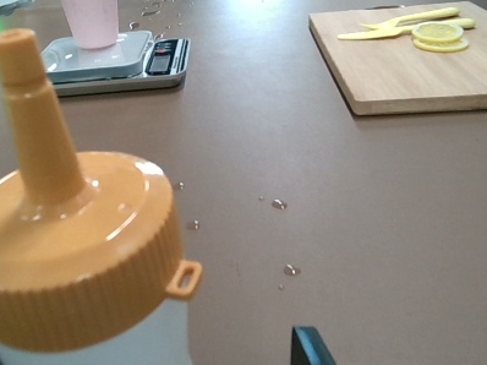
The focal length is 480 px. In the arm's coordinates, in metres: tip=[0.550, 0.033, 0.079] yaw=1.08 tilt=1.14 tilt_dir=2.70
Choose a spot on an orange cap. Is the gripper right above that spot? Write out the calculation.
Orange cap: at (64, 251)
Spot straight below the gripper: (156, 334)
Offset right in the picture: about -0.005 m
Offset up in the picture: about -0.038 m, after correcting for the viewing angle (in raw pixels, the point is above the landing spot)
Picture right, in the arm's axes = (cos(yaw), sin(yaw)) = (cos(1.08), sin(1.08)) = (0.471, 0.882)
Picture up, in the arm's axes = (-sin(yaw), cos(yaw)) = (-0.882, 0.471)
Move = offset right * picture right + offset up * picture up = -0.005 * (0.471, 0.882) + (-0.038) * (-0.882, 0.471) = (0.031, -0.022) m
New position = tip + move = (0.550, 0.033) + (0.031, -0.022) = (0.581, 0.011) m
Length of the move = sqrt(0.031^2 + (-0.022)^2) = 0.038 m
Lined up (within 0.02 m)? 0.038 >= 0.02, so no
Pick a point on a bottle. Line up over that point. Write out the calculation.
Bottle: at (77, 282)
Spot straight below the gripper: (156, 334)
Offset right in the picture: about -0.002 m
Offset up in the picture: about -0.043 m, after correcting for the viewing angle (in raw pixels, the point is above the landing spot)
Picture right, in the arm's axes = (cos(yaw), sin(yaw)) = (cos(1.08), sin(1.08)) = (0.471, 0.882)
Picture up, in the arm's axes = (-sin(yaw), cos(yaw)) = (-0.882, 0.471)
Move = offset right * picture right + offset up * picture up = -0.002 * (0.471, 0.882) + (-0.043) * (-0.882, 0.471) = (0.037, -0.022) m
New position = tip + move = (0.550, 0.033) + (0.037, -0.022) = (0.587, 0.011) m
Length of the move = sqrt(0.037^2 + (-0.022)^2) = 0.043 m
Lined up to begin with (within 0.02 m)? 0.043 >= 0.02, so no
